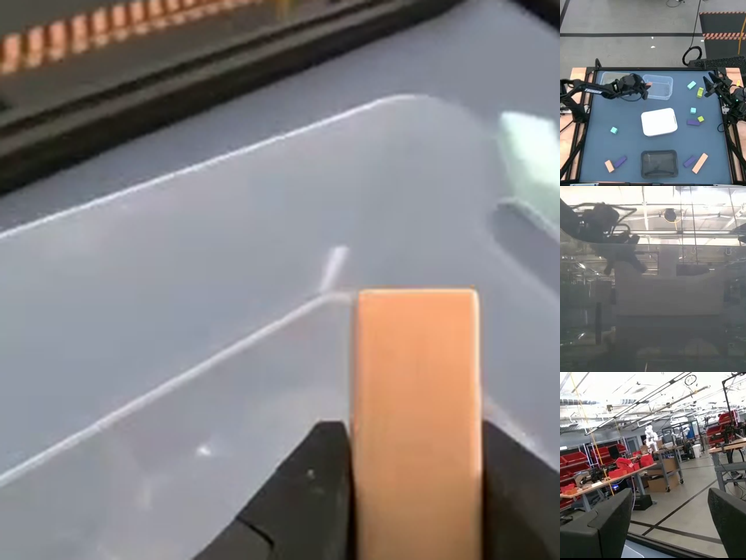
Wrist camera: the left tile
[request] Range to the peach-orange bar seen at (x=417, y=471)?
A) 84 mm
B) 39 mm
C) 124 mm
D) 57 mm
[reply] A)
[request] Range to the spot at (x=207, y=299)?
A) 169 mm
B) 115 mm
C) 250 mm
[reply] C)
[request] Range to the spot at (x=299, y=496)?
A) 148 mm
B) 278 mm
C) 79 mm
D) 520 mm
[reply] C)
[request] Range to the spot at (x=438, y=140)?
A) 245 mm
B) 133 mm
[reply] A)
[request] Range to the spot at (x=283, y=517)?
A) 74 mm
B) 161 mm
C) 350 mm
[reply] A)
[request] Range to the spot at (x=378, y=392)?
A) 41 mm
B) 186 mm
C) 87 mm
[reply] C)
